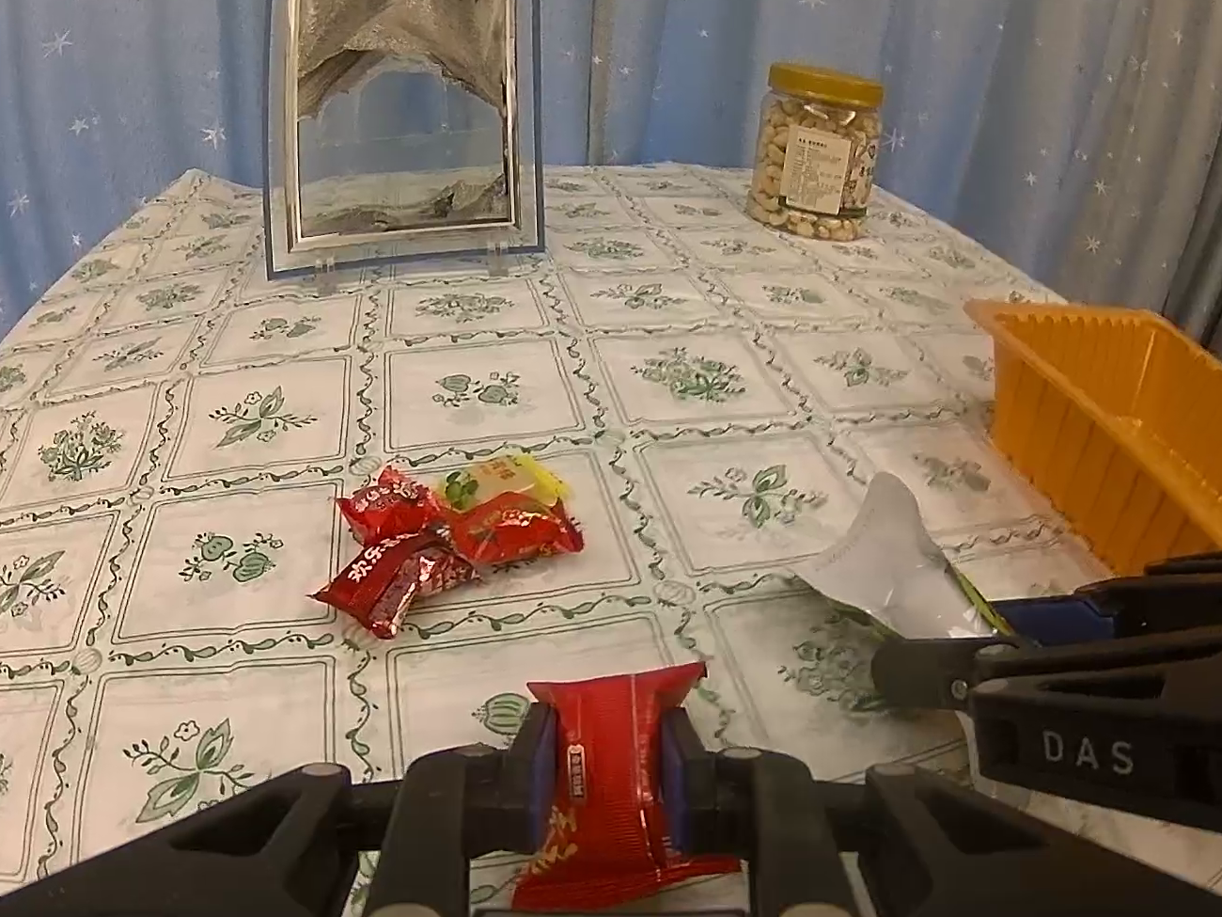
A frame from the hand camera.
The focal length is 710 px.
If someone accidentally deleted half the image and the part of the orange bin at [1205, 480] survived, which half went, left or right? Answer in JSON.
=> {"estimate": "left"}
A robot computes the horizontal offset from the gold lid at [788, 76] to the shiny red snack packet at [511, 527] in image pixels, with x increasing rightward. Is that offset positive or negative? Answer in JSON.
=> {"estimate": "negative"}
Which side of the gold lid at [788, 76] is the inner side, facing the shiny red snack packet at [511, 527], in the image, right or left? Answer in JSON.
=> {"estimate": "left"}
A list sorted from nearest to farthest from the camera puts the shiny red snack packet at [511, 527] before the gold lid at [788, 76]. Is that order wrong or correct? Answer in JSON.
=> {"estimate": "correct"}
